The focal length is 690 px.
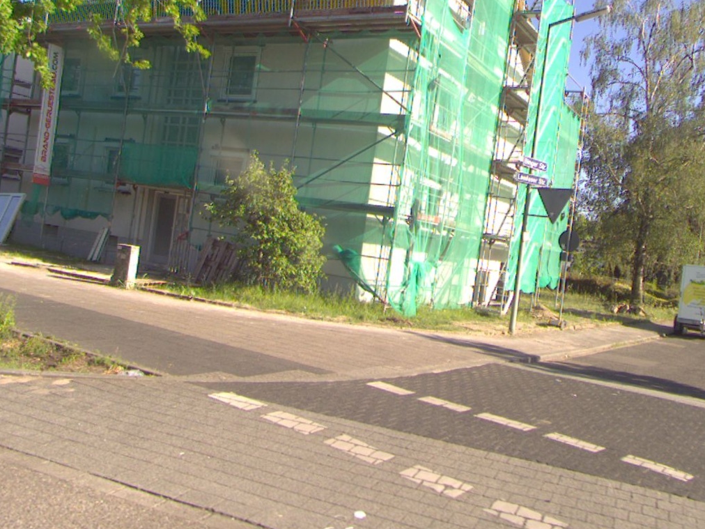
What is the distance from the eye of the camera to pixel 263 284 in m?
15.2

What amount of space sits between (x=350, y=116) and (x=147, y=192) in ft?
25.9

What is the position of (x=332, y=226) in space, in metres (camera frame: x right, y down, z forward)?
(-0.47, -0.92, 17.01)

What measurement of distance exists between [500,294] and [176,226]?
34.2 feet

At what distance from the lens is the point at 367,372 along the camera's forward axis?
26.3 ft

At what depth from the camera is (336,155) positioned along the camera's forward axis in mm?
17047

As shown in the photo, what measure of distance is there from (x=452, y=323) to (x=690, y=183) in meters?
21.3

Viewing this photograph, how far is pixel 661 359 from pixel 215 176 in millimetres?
12341

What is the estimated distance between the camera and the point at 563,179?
2462 cm

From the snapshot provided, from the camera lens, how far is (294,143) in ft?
54.0

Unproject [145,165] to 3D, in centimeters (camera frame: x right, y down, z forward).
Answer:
(-565, -262, 1929)

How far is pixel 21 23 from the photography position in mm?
9511

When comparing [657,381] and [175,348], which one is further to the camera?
[657,381]

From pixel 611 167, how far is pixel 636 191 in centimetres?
219

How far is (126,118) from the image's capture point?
19839 mm

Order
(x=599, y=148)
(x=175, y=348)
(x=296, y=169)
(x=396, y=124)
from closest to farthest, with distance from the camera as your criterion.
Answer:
(x=175, y=348)
(x=396, y=124)
(x=296, y=169)
(x=599, y=148)

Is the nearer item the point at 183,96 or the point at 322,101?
the point at 322,101

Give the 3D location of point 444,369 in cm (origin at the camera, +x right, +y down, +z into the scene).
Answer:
(118, 130, 878)

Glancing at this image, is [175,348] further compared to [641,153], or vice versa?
[641,153]

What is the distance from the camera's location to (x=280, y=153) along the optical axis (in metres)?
18.1

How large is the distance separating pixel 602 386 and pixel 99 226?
17.2 metres

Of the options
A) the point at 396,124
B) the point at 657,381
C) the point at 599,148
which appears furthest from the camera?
the point at 599,148

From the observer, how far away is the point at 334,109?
17200 mm
